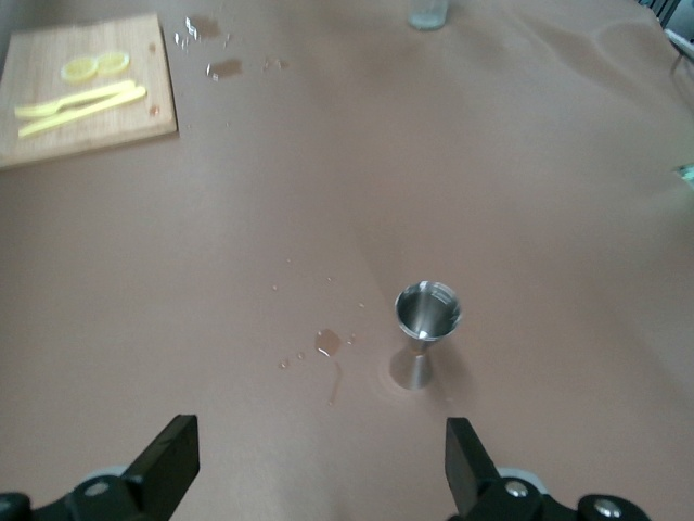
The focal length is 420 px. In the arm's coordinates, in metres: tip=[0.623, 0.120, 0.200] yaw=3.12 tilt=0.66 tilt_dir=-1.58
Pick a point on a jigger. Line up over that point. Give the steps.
Jigger: pixel (425, 327)
Where the gripper would land: (345, 481)
Gap right in the image ≈ 0.072 m
Gap up in the image ≈ 0.114 m
Image right, in the arm's axes = (cos(yaw), sin(yaw)) = (cos(3.12), sin(3.12)) = (-1.000, 0.022)
Image up, in the arm's axes = (-sin(yaw), cos(yaw)) = (-0.022, -1.000)
Move = gap right × image right + gap up × image up = 0.072 × (-1.000, 0.022) + 0.114 × (-0.022, -1.000) = (-0.075, -0.112) m
Goal = tip + move = (0.623, 0.120) + (-0.075, -0.112) = (0.548, 0.008) m
Length of the move = √((-0.075)² + (-0.112)²) = 0.135 m
Lined up already (within 0.02 m)? 0.135 ≥ 0.02, so no
